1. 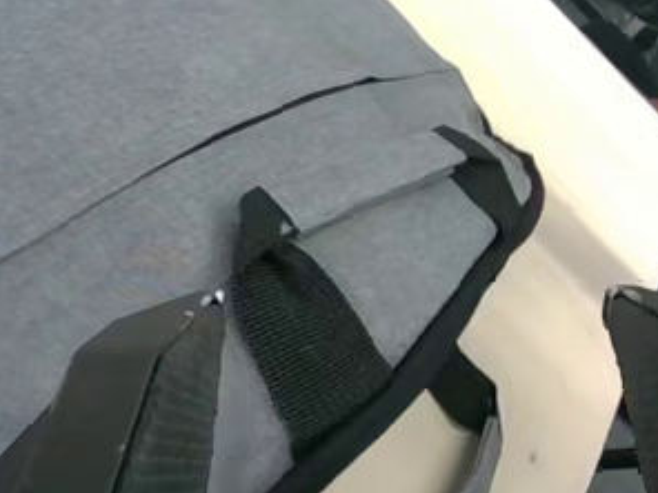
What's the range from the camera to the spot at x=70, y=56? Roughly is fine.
27cm

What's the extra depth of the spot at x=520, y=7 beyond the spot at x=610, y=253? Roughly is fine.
16cm

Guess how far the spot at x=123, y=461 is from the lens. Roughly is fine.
7cm

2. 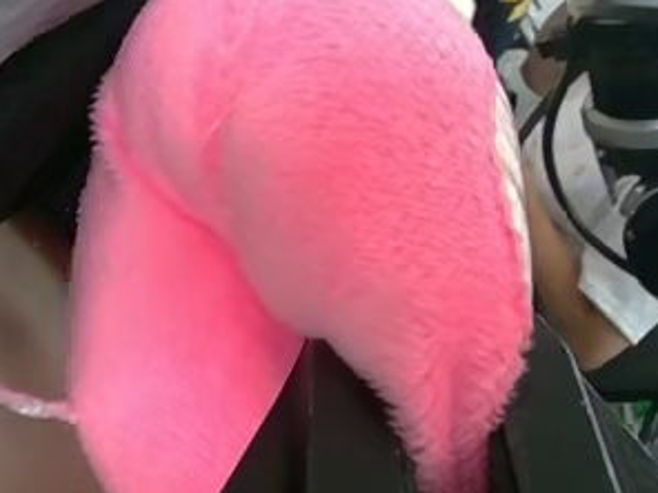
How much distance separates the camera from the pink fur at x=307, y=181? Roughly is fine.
7cm

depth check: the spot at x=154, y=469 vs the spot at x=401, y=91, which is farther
the spot at x=154, y=469

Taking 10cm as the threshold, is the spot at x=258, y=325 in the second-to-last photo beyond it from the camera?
yes

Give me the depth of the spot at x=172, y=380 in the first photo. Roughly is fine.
8cm

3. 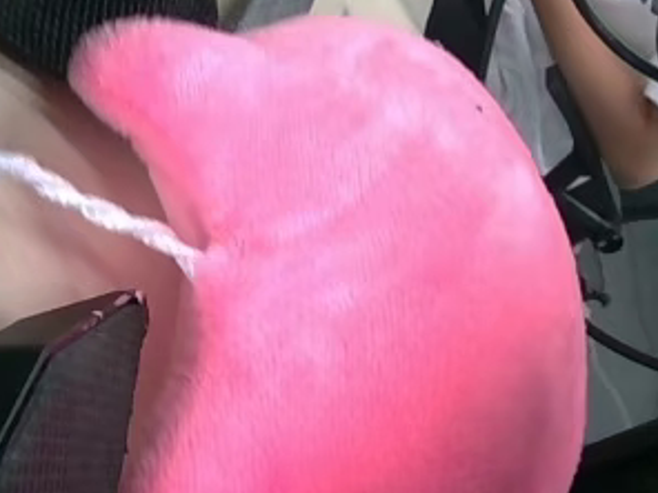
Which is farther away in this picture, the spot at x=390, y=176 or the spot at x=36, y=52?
the spot at x=36, y=52

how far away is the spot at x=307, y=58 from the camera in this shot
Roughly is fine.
11cm

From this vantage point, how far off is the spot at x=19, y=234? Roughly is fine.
12cm

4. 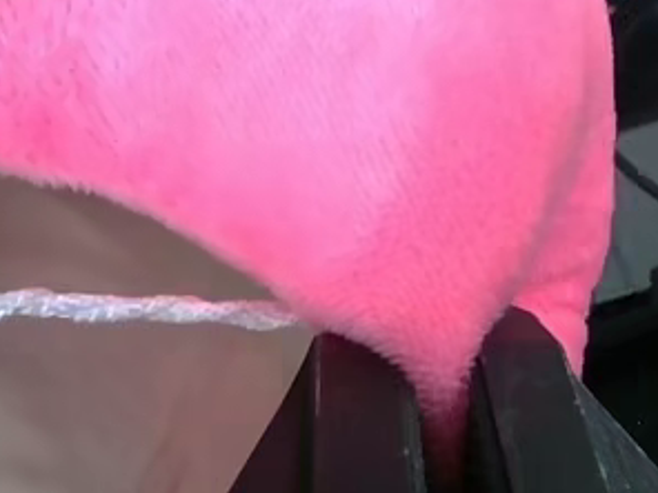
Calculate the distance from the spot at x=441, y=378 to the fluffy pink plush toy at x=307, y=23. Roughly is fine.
3cm

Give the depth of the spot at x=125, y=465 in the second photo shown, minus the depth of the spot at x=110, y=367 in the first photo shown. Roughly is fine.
2cm

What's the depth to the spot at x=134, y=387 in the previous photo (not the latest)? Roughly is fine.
10cm

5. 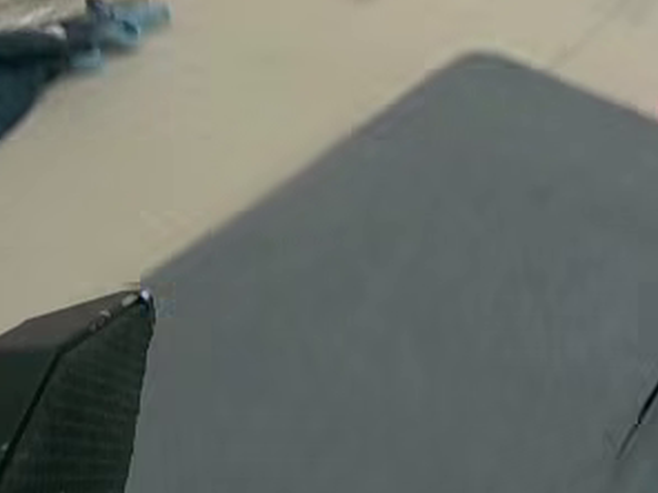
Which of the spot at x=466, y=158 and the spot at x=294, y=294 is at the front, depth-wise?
the spot at x=294, y=294

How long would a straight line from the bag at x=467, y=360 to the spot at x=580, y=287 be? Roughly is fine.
8cm

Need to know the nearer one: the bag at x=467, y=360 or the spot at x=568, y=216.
the bag at x=467, y=360

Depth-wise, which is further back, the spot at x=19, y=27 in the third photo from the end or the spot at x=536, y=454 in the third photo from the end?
the spot at x=19, y=27 in the third photo from the end

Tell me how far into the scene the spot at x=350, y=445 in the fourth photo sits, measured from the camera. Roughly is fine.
6cm

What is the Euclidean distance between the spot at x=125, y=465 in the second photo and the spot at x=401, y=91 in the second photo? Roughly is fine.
5cm

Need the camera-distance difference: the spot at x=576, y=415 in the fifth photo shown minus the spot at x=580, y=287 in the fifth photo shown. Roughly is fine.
-6cm

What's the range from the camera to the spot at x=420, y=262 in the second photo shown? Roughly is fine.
7cm

